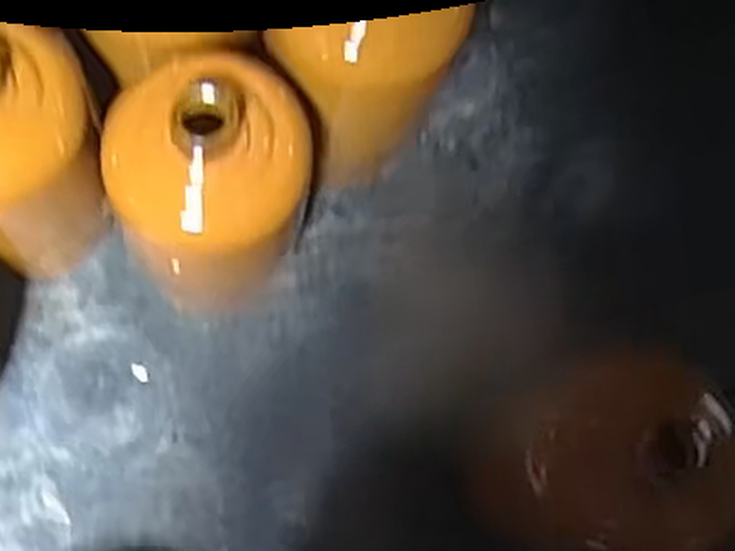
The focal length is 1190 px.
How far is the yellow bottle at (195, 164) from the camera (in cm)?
51.9
